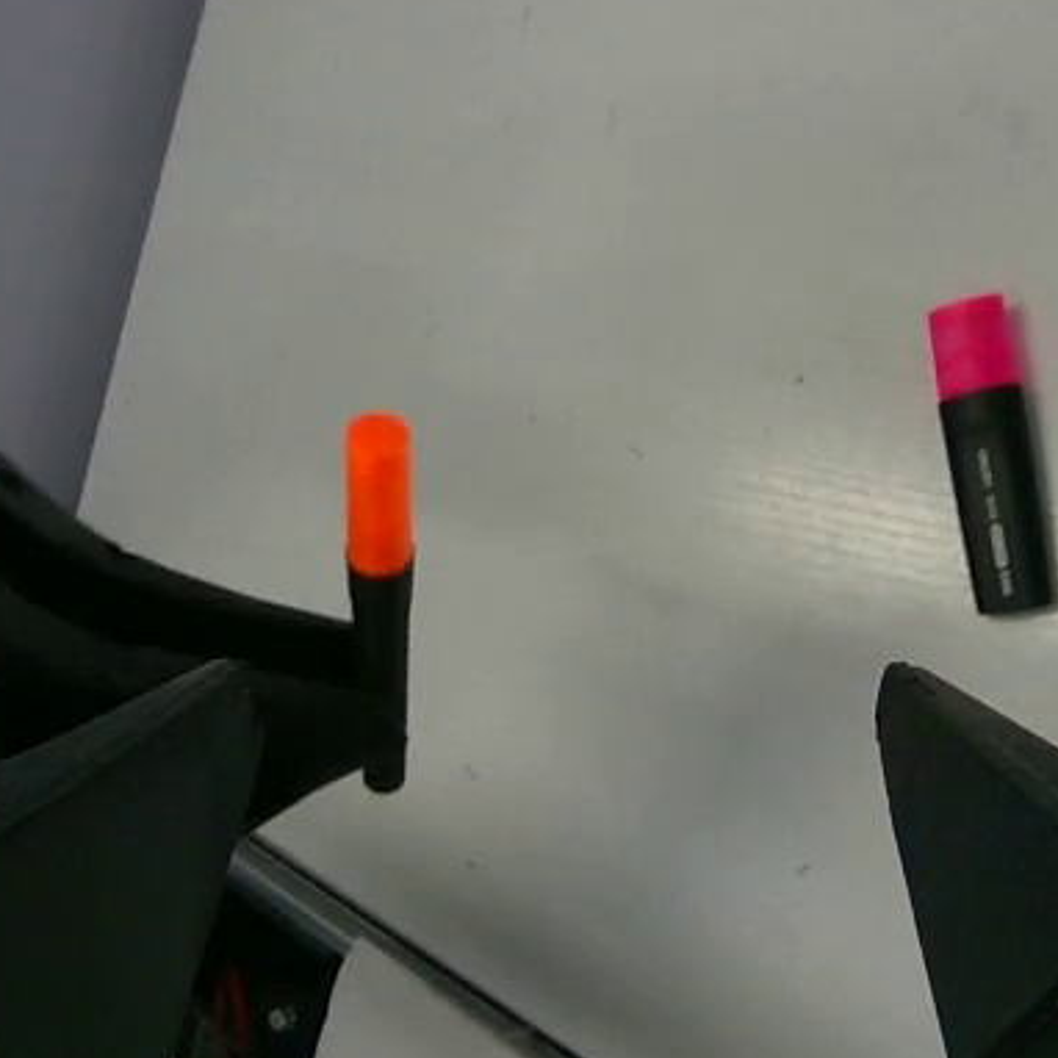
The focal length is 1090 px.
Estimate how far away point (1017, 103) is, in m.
0.37
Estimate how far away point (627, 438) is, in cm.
45.5
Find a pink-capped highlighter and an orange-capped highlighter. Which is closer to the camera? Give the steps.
Pink-capped highlighter: at (979, 364), depth ≈ 35.5 cm
Orange-capped highlighter: at (380, 441), depth ≈ 26.2 cm
Depths: 26.2 < 35.5
Closer to the camera: orange-capped highlighter
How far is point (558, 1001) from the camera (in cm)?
44.2
